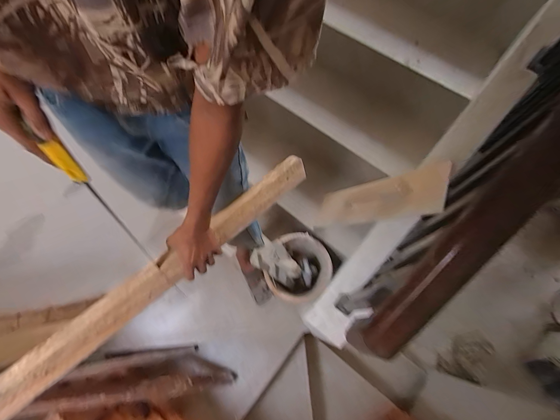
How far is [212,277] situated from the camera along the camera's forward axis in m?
1.36

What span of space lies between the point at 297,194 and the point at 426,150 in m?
0.52

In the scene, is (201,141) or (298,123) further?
(298,123)

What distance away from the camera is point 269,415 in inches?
59.11

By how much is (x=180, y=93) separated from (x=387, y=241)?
682 millimetres

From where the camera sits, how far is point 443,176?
68.5 centimetres

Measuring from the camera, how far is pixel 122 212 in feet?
3.45

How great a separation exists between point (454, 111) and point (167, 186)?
3.093ft

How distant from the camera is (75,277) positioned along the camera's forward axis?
0.93 m

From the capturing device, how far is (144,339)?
4.136 ft

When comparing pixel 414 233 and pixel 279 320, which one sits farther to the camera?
pixel 279 320

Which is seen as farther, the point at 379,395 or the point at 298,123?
the point at 379,395

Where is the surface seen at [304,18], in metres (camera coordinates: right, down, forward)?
(0.023, -0.179, 0.258)

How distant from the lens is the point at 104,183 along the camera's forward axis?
102.0cm

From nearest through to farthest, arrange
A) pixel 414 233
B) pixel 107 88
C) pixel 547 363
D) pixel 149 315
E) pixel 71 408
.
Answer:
1. pixel 107 88
2. pixel 414 233
3. pixel 71 408
4. pixel 149 315
5. pixel 547 363

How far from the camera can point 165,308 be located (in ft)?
4.24

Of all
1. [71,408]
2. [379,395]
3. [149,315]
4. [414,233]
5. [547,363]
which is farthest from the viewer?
[547,363]

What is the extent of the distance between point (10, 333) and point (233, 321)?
0.78 m

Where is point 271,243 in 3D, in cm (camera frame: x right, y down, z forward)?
(-3.1, 13.0, 105.7)

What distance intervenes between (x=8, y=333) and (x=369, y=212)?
1.13 m

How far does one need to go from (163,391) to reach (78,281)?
0.53m

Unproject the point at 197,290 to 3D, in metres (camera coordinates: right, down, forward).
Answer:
(-0.401, 0.392, 1.332)

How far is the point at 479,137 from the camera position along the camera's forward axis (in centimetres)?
79.2
